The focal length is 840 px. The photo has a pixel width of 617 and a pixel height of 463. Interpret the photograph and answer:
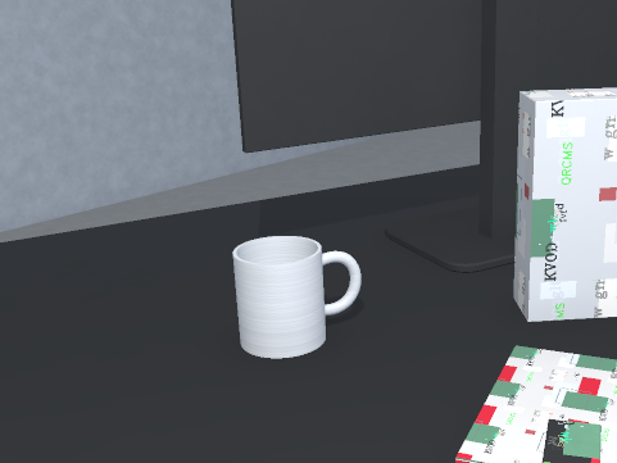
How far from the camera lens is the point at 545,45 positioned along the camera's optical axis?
3.028 feet

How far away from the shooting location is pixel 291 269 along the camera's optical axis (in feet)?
2.233

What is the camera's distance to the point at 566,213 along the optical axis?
706 millimetres

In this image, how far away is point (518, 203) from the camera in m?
0.752

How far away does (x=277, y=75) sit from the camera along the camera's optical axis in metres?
0.798

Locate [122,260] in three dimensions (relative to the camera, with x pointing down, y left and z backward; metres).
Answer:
(0.033, 0.204, -0.955)

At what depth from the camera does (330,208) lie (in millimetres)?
1109

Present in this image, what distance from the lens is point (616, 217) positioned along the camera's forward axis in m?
0.707

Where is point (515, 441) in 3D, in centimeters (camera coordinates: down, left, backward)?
(12.7, -12.4, -49.6)

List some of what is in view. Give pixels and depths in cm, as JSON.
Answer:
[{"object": "monitor", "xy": [450, 37], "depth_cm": 86.8}]

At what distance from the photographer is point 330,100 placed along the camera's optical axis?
0.828m
